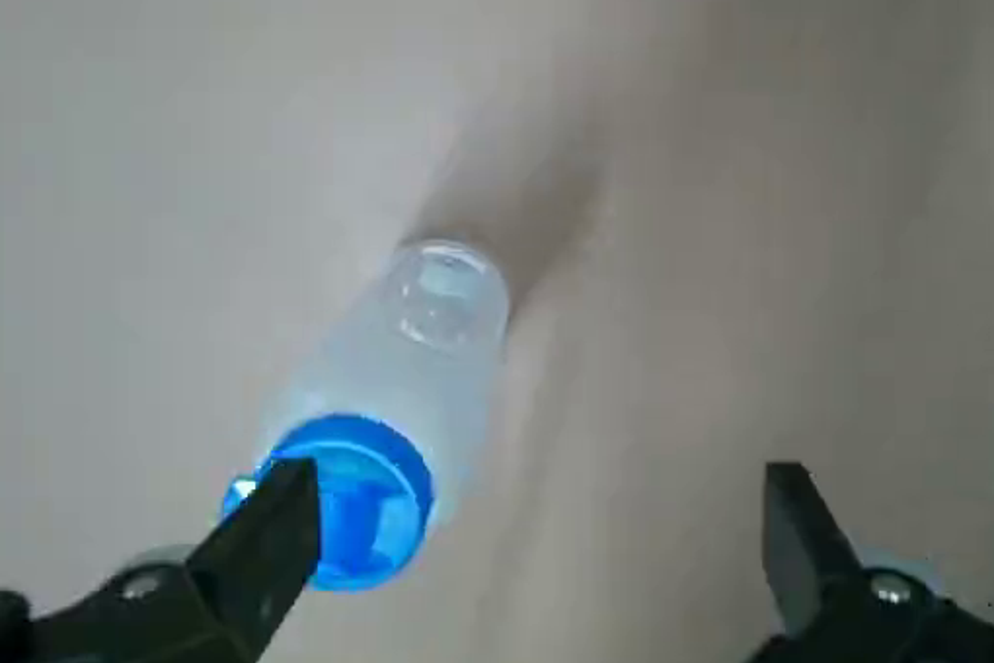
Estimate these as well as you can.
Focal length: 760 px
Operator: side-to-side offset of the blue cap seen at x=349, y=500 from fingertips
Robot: The left/right displacement of the blue cap seen at x=349, y=500 relative to the tool tip is 2.8 in to the left.
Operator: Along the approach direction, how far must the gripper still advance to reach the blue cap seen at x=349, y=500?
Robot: The approach depth from the fingertips to the blue cap seen at x=349, y=500 is about 3.4 in.
